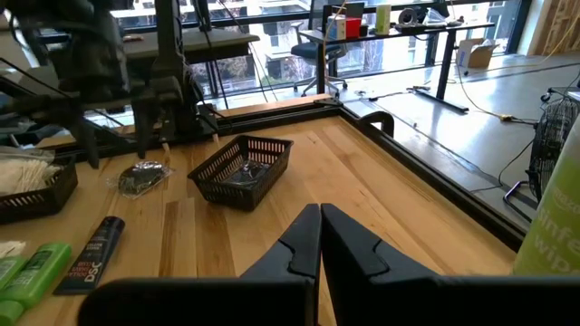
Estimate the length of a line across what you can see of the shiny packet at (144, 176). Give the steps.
Physical size ≈ 8.4 cm
Edges: (119, 190), (163, 166)
Apparent size = sqrt((163 - 119)^2 + (190 - 166)^2) = 50 px
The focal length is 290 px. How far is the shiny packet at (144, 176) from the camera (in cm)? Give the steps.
Depth = focal length * physical size / apparent size = 290 * 8.4 / 50 = 48.7 cm
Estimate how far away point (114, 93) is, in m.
0.367
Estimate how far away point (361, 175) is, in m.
0.504
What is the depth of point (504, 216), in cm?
37.1
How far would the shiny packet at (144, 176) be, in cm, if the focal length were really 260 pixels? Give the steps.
Depth = focal length * physical size / apparent size = 260 * 8.4 / 50 = 43.7 cm
